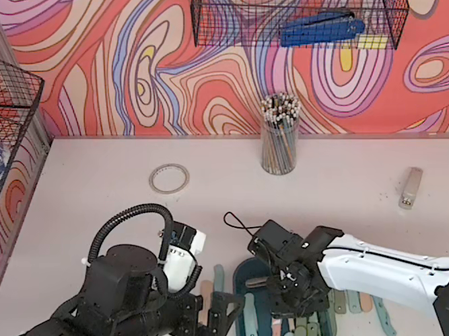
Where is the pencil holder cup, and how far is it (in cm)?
(279, 113), 101.8 cm
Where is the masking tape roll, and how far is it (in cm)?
(169, 179), 115.1 cm
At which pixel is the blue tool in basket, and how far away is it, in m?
(344, 25), 0.879 m
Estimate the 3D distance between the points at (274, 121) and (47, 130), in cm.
59.3
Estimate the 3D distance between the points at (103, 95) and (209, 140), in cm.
28.2
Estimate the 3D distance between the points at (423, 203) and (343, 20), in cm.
46.0
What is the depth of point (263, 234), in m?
0.751
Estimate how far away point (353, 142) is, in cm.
125.2
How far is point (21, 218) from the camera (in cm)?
109.4
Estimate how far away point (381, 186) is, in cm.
115.2
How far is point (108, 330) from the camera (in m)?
0.519
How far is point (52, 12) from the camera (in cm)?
100.6
